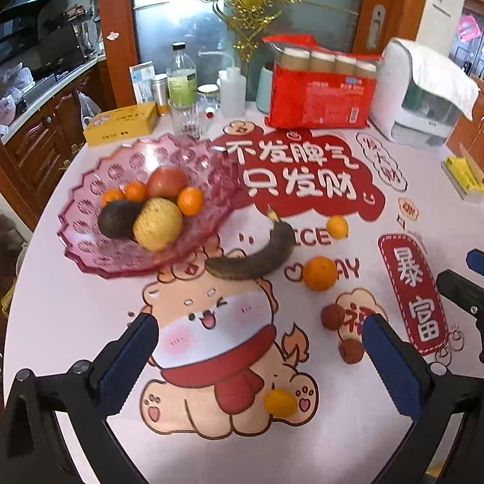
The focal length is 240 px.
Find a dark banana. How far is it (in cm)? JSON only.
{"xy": [258, 255], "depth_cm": 30.5}
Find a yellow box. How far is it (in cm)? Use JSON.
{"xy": [120, 122], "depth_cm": 44.9}
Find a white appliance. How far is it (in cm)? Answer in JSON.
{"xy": [416, 93], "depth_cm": 40.8}
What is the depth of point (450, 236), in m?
0.39
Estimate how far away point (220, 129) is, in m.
0.51
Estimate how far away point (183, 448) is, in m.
0.19
